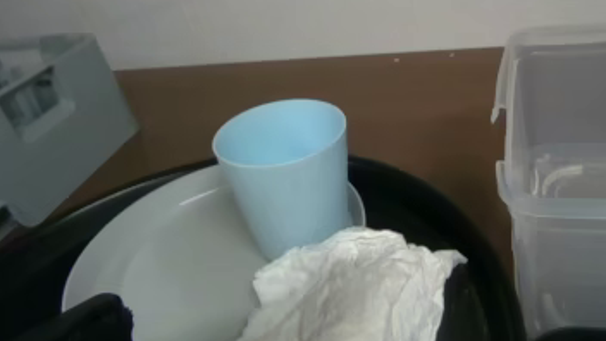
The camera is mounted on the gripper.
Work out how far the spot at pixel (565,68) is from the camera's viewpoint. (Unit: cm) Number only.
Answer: 33.9
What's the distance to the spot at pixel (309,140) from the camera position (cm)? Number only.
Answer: 35.4
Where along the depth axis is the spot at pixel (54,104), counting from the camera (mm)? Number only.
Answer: 513
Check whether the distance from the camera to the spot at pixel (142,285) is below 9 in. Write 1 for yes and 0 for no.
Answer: 0
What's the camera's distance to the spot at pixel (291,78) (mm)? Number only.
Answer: 623
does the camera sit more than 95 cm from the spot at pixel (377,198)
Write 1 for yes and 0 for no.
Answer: 0
